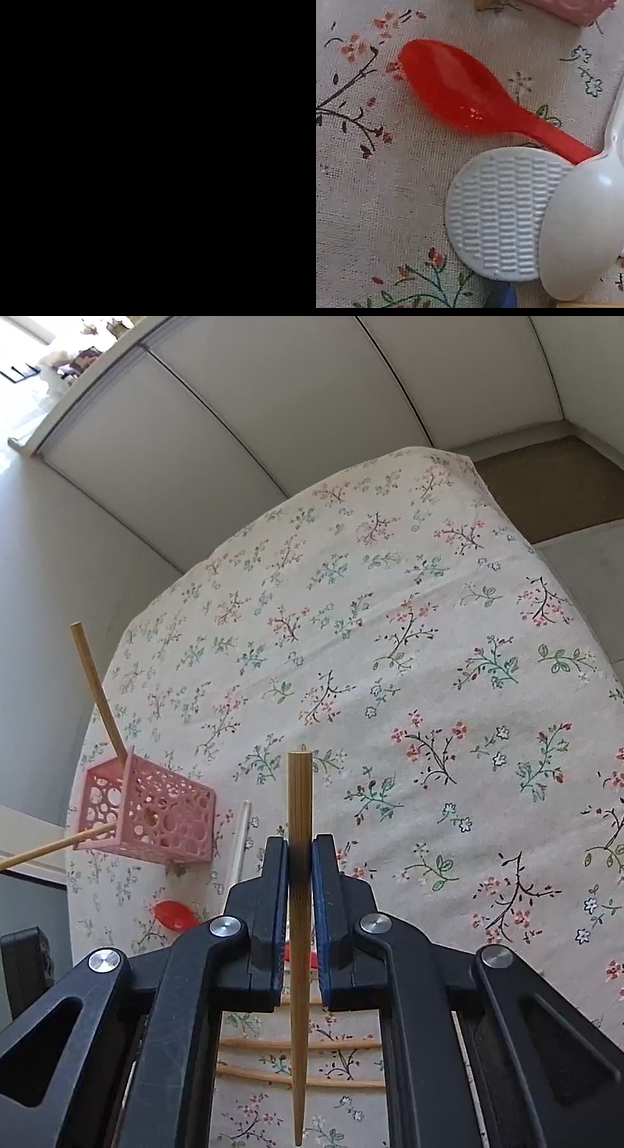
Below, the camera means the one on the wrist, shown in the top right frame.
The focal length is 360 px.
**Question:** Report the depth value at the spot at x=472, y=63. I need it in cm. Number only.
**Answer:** 12.8

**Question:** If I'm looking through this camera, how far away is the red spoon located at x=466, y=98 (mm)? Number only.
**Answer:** 126

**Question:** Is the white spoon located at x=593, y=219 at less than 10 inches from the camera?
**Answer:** yes

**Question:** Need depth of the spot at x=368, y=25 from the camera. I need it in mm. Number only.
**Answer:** 133

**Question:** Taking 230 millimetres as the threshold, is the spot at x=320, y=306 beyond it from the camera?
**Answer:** no

